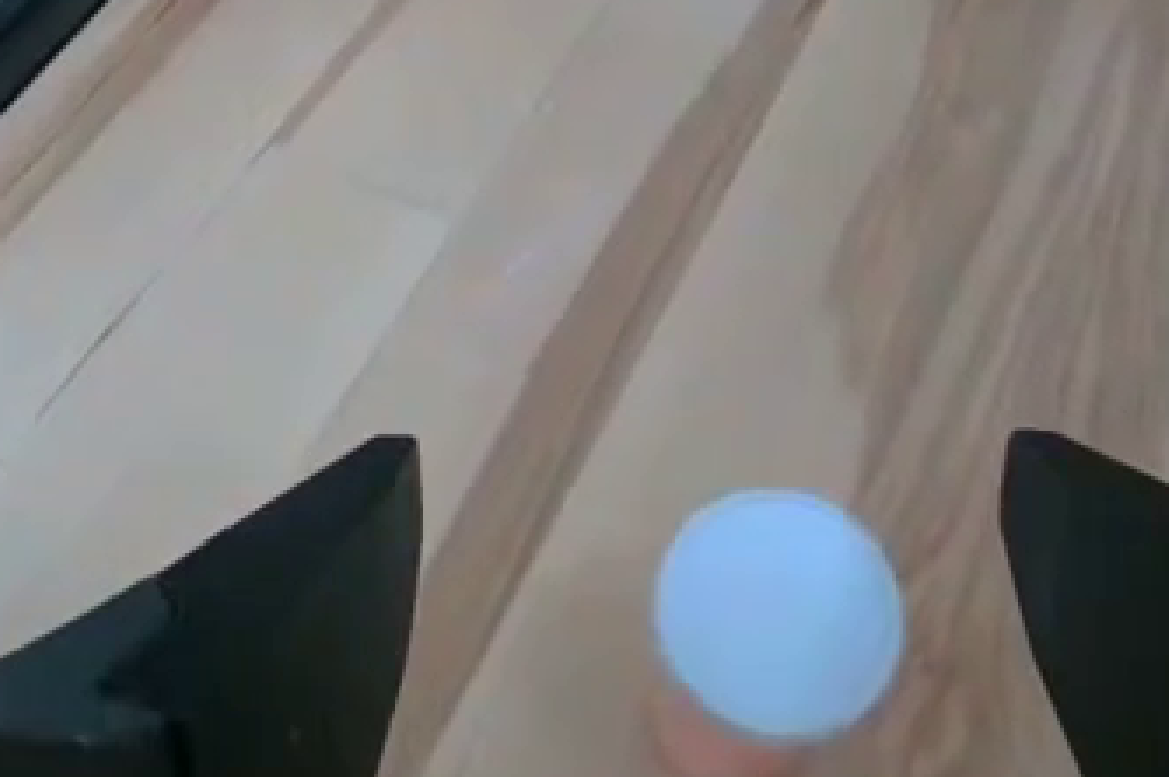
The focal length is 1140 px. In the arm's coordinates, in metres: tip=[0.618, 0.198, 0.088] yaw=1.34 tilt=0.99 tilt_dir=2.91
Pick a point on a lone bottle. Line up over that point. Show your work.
Lone bottle: at (778, 628)
Going straight down, the gripper lands at: (667, 544)
Offset right in the image ≈ 0.010 m
Offset up in the image ≈ -0.009 m
Image right, in the arm's axes = (cos(yaw), sin(yaw)) = (cos(1.34), sin(1.34)) = (0.229, 0.973)
Image up, in the arm's axes = (-sin(yaw), cos(yaw)) = (-0.973, 0.229)
Move = offset right × image right + offset up × image up = 0.010 × (0.229, 0.973) + (-0.009) × (-0.973, 0.229) = (0.011, 0.008) m
Target = tip + move = (0.618, 0.198) + (0.011, 0.008) = (0.629, 0.206) m
Length of the move = √(0.011² + 0.008²) = 0.014 m
Lined up before the move (within 0.02 m)? 0.014 < 0.02, so yes
